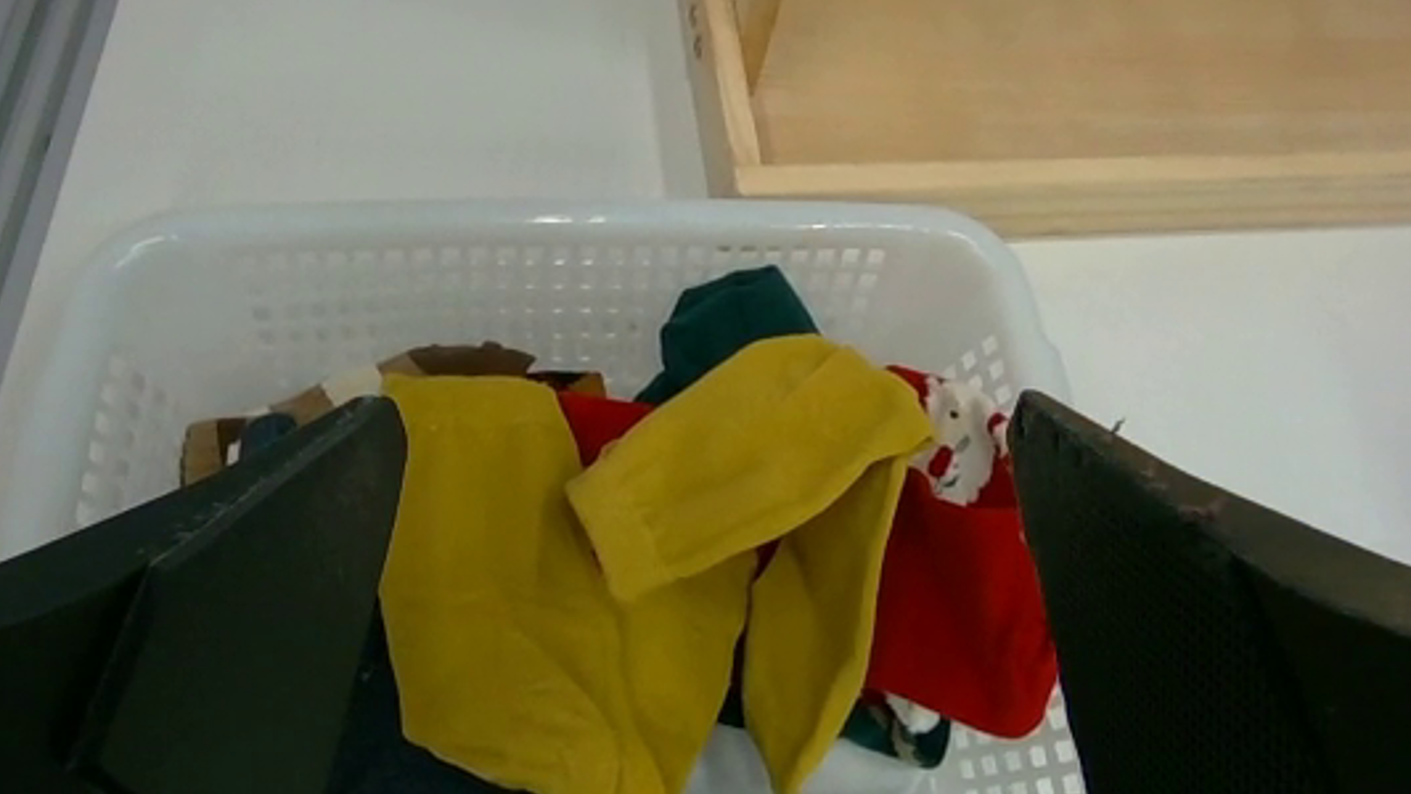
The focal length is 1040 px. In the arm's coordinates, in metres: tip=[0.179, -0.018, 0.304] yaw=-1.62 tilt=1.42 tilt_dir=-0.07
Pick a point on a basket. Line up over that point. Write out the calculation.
Basket: pixel (207, 313)
Spot straight below the gripper: (613, 684)
Offset right in the image ≈ -0.155 m
Offset up in the image ≈ 0.129 m
Image right, in the arm's axes = (cos(yaw), sin(yaw)) = (cos(-1.62), sin(-1.62)) = (-0.049, -0.999)
Image up, in the arm's axes = (-sin(yaw), cos(yaw)) = (0.999, -0.049)
Move = offset right × image right + offset up × image up = -0.155 × (-0.049, -0.999) + 0.129 × (0.999, -0.049) = (0.136, 0.149) m
New position = tip + move = (0.179, -0.018) + (0.136, 0.149) = (0.315, 0.131) m
Length of the move = √(0.136² + 0.149²) = 0.202 m
Already lined up (within 0.02 m)? 0.202 ≥ 0.02, so no
